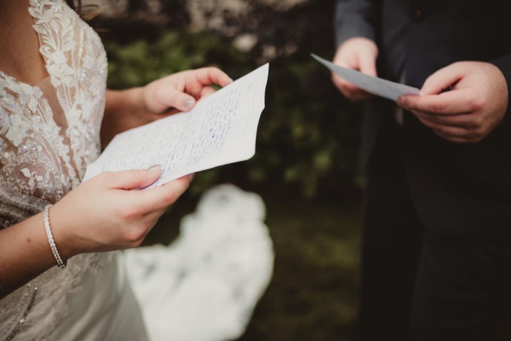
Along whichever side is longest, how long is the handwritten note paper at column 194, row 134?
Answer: 7.8 inches
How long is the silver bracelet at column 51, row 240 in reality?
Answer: 2.3 inches
